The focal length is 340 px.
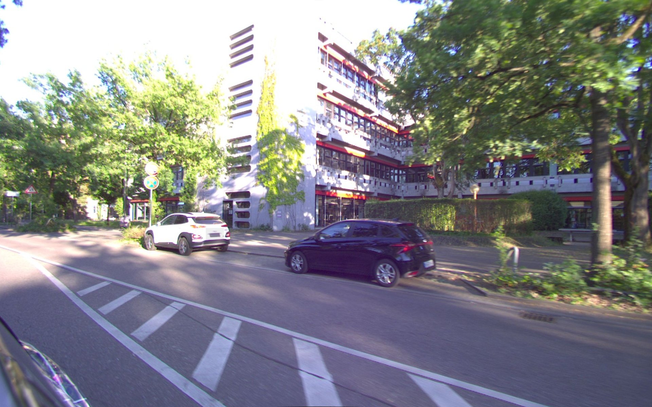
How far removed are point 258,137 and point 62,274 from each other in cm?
1832

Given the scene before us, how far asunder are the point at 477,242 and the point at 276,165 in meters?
14.2

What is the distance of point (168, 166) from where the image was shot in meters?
15.9

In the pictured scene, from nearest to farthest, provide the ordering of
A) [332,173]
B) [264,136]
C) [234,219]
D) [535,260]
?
[535,260]
[264,136]
[234,219]
[332,173]

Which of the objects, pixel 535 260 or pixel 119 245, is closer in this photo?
pixel 535 260

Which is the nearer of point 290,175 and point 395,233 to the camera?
point 395,233

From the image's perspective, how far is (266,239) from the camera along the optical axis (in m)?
19.6

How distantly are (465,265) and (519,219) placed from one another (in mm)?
8937

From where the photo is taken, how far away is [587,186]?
30397 mm

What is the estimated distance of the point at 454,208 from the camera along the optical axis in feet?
55.0

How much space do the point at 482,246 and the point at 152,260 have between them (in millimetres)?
13370

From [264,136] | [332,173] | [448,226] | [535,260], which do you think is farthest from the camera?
[332,173]

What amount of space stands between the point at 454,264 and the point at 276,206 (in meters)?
15.9

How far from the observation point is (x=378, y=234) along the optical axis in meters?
7.46

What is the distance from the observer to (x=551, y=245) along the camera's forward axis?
16.1 meters

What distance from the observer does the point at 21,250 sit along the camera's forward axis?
42.5 ft

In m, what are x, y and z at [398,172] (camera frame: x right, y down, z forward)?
(9.76, -3.66, 42.89)

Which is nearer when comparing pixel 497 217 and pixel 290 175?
pixel 497 217

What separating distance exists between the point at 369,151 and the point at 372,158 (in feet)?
3.36

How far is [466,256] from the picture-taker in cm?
1196

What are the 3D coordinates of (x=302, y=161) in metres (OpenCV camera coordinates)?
(-1.49, -3.09, 26.46)

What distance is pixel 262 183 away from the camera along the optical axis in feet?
81.1

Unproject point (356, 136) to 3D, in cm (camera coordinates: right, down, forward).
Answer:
(346, -628, 3325)
